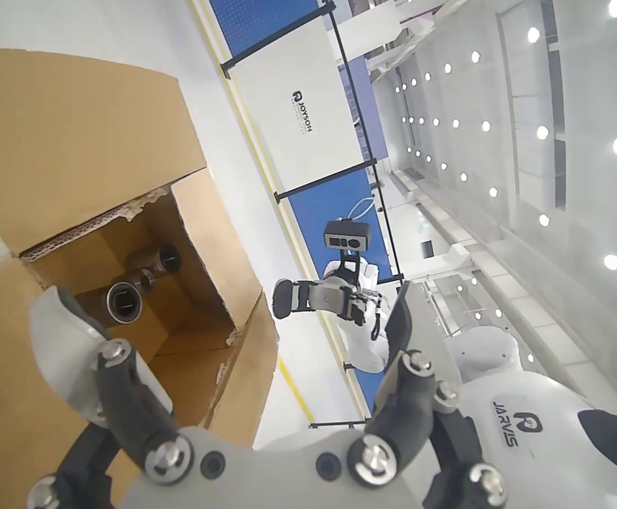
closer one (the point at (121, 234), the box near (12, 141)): The box near (12, 141).
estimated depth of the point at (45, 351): 6 cm.
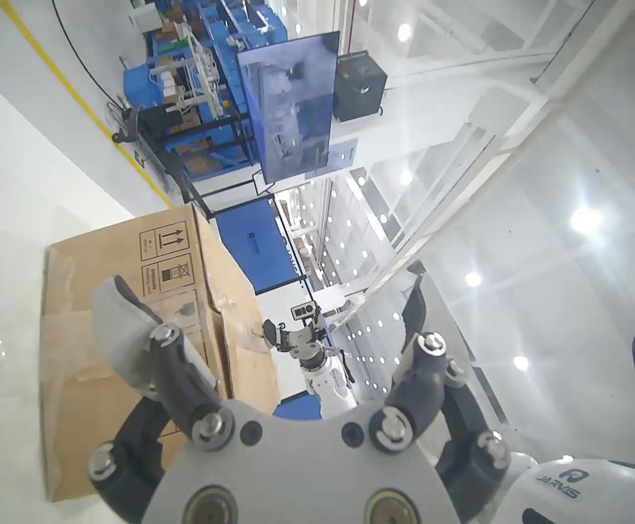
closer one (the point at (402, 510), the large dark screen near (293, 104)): The point at (402, 510).
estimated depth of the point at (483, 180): 420 cm.
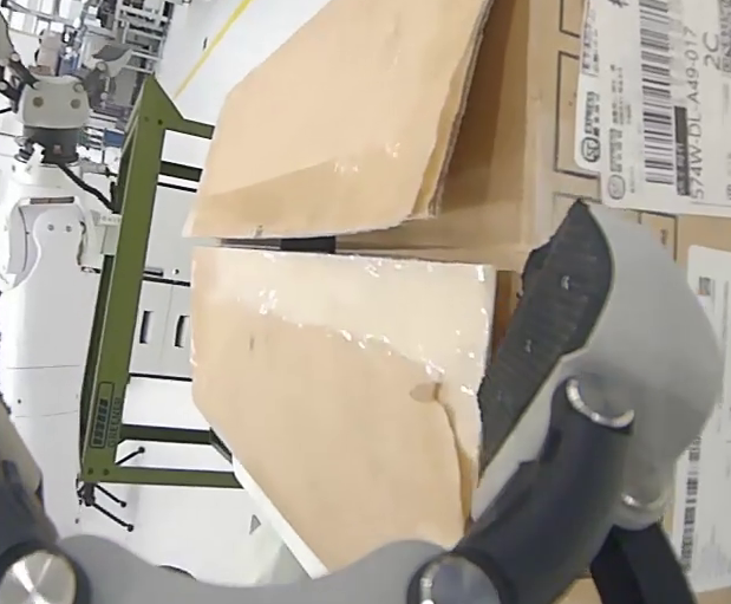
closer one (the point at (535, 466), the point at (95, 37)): The point at (535, 466).
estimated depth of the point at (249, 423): 32 cm.
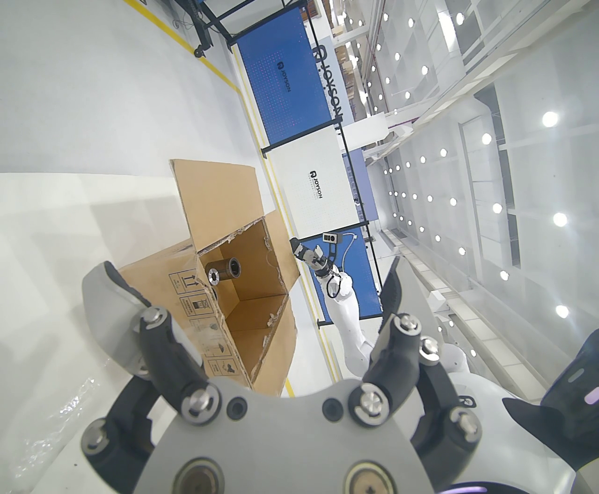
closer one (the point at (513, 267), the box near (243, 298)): The box near (243, 298).
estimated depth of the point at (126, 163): 109 cm.
